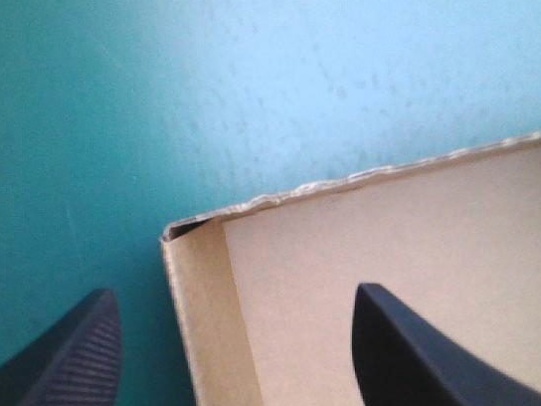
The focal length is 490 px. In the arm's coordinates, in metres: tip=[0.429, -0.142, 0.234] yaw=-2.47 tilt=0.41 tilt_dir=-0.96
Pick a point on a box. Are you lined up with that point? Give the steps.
Box: pixel (451, 229)
Going straight down, the gripper lands at: (230, 262)
Gap right in the image ≈ 0.125 m
Gap up in the image ≈ 0.014 m
Image right, in the arm's axes = (cos(yaw), sin(yaw)) = (cos(-2.47), sin(-2.47)) = (-0.783, -0.622)
Image up, in the arm's axes = (-sin(yaw), cos(yaw)) = (0.622, -0.783)
Move = gap right × image right + gap up × image up = 0.125 × (-0.783, -0.622) + 0.014 × (0.622, -0.783) = (-0.089, -0.089) m
Target = tip + move = (0.429, -0.142) + (-0.089, -0.089) = (0.340, -0.231) m
Length of the move = √((-0.089)² + (-0.089)²) = 0.126 m
Lined up (within 0.02 m)? 0.126 ≥ 0.02, so no
